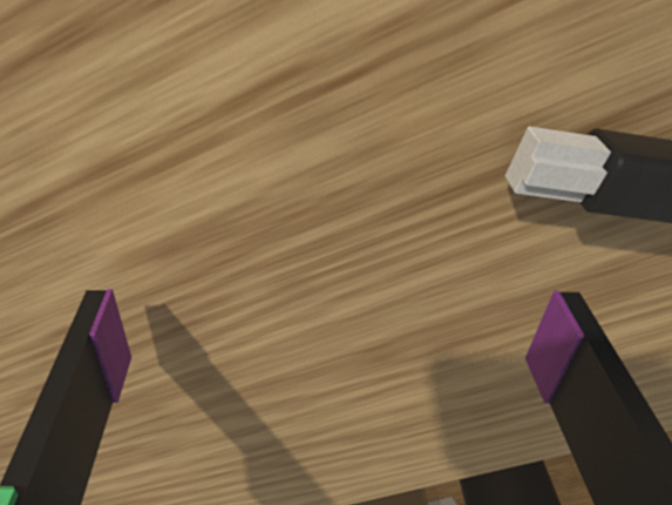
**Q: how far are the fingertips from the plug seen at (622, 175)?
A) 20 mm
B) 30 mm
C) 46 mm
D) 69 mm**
D)

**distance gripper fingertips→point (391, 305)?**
21 mm

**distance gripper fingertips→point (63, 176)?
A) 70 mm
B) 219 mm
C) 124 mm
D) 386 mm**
A)

